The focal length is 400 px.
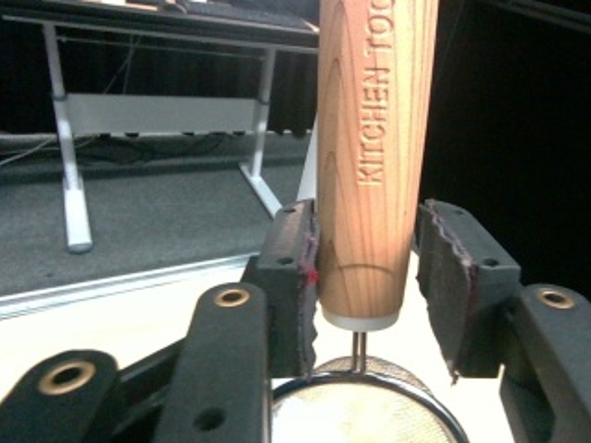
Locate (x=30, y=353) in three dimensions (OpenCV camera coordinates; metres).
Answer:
(-0.256, 0.128, 0.412)

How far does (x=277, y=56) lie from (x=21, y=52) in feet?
3.702

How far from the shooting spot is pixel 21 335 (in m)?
0.426

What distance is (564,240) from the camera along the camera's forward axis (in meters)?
1.064

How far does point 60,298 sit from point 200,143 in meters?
1.234

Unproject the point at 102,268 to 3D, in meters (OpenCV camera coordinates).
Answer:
(-0.634, 0.156, 1.386)

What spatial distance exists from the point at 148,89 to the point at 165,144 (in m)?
0.422

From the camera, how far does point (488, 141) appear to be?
1.222 metres

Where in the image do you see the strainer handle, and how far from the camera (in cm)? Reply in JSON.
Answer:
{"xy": [370, 157], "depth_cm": 8.4}

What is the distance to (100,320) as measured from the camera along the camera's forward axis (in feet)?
1.489

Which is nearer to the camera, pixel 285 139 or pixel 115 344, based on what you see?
pixel 115 344

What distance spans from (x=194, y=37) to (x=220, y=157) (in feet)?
3.427

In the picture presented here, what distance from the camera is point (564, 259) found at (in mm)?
1069

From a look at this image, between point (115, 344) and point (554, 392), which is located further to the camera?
point (115, 344)

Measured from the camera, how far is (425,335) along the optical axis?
1.665ft

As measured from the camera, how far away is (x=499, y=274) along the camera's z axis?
70mm

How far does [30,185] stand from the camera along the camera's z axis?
1.698 metres

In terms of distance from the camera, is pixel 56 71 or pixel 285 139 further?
pixel 285 139
